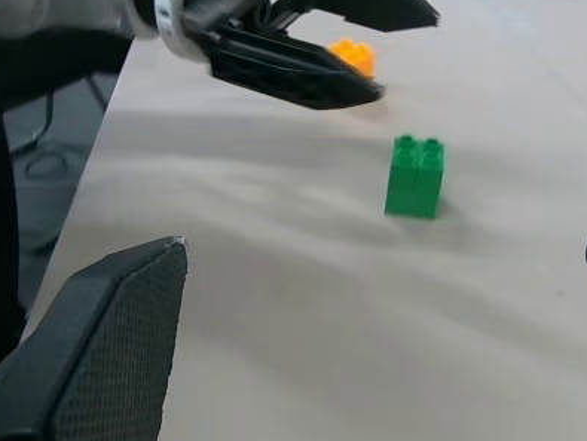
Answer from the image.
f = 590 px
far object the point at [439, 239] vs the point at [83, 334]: The point at [439, 239].
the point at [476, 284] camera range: 302 millimetres.
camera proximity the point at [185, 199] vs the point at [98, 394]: The point at [98, 394].
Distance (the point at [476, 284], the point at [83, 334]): 264 millimetres.
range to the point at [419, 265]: 313 millimetres.
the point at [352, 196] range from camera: 361 millimetres.
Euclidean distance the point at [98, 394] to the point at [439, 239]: 283 millimetres.
